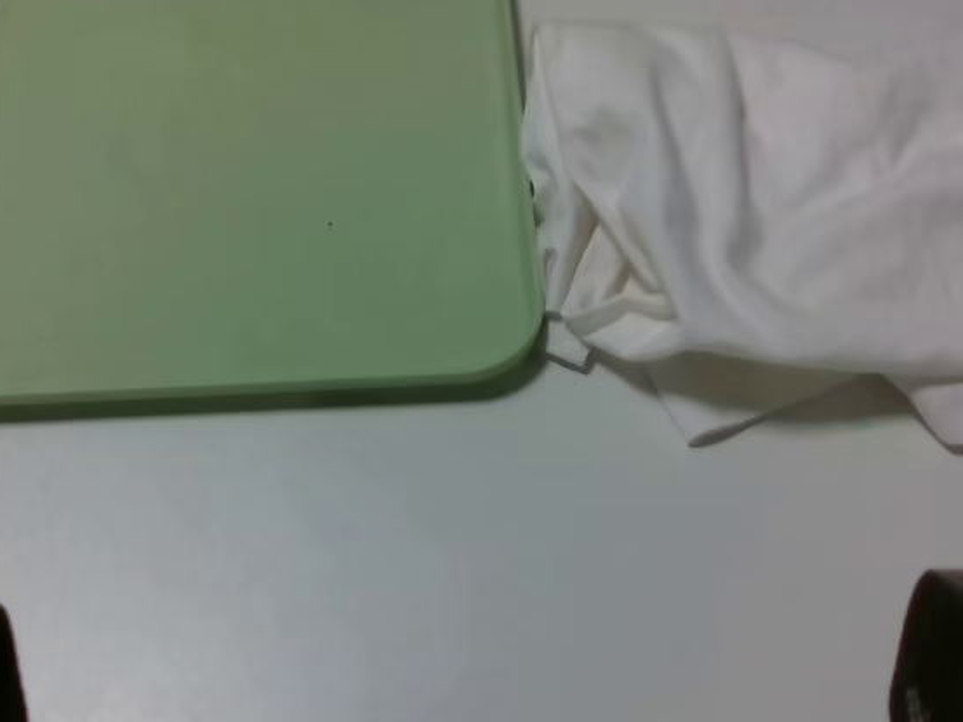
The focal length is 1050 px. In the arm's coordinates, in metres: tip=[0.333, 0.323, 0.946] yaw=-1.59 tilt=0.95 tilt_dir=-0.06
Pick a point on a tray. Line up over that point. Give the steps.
Tray: pixel (192, 192)
Going straight down, the gripper lands: below the picture
Error right in the picture ≈ -0.080 m
Error up in the picture ≈ 0.251 m
Picture right, in the arm's axes = (cos(yaw), sin(yaw)) = (cos(-1.59), sin(-1.59)) = (-0.019, -1.000)
Picture up, in the arm's axes = (-sin(yaw), cos(yaw)) = (1.000, -0.019)
Move = error right × picture right + error up × picture up = -0.080 × (-0.019, -1.000) + 0.251 × (1.000, -0.019) = (0.253, 0.075) m
Target = tip + move = (0.333, 0.323) + (0.253, 0.075) = (0.586, 0.398) m
Distance to move = √(0.253² + 0.075²) = 0.264 m
Lined up before moving (within 0.02 m)? 0.264 ≥ 0.02, so no
